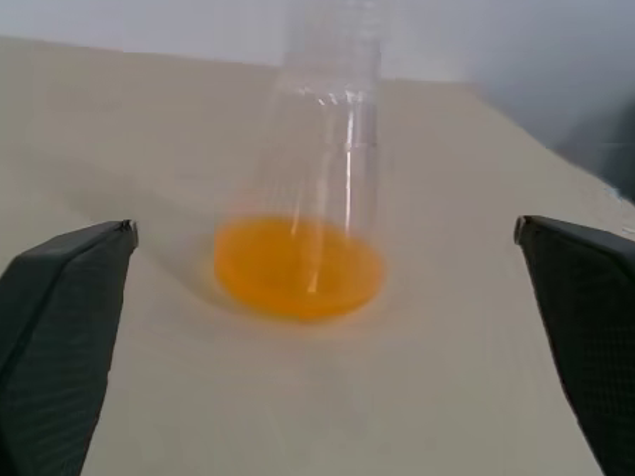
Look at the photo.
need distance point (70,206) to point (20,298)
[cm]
32.4 cm
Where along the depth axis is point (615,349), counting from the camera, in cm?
7.5 cm
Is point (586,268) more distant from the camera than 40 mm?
Yes
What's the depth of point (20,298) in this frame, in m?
0.065 m
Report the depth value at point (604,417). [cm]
7.8 cm
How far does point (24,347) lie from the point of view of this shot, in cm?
6.1 cm
